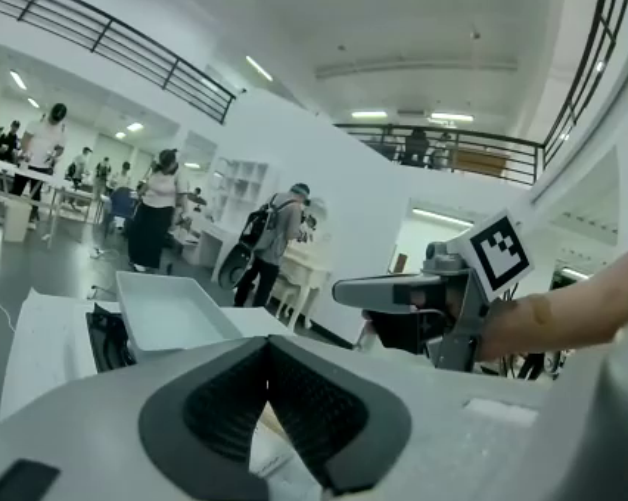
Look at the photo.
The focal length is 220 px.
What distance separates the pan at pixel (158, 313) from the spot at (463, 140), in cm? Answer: 493.5 cm.
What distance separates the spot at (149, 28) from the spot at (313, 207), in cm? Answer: 470.8 cm.
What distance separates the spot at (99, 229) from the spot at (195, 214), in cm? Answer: 174.0 cm.
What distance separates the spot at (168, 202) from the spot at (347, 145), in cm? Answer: 235.3 cm.
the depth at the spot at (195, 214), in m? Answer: 3.455 m.
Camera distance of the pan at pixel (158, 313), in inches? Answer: 13.4 in.
